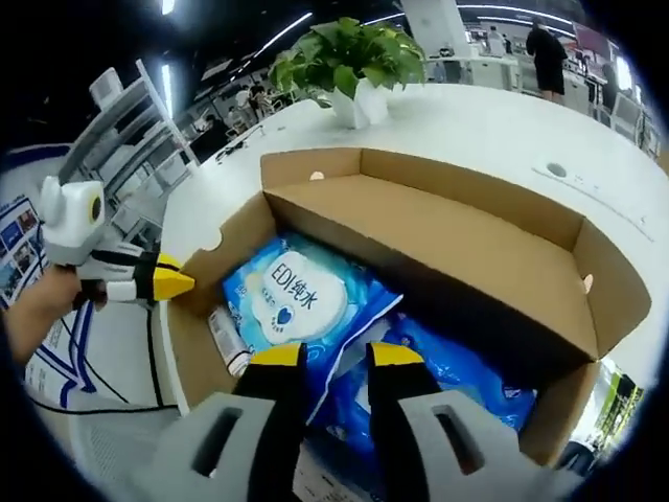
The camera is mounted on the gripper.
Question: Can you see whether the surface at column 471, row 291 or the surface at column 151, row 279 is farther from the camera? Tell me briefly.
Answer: The surface at column 151, row 279.

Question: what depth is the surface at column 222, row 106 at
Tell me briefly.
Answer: Approximately 4.560 m.

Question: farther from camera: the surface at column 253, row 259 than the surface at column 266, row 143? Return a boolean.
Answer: False

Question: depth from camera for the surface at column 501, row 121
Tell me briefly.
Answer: Somewhere near 0.327 m.

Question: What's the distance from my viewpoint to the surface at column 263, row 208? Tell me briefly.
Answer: Around 0.224 m.

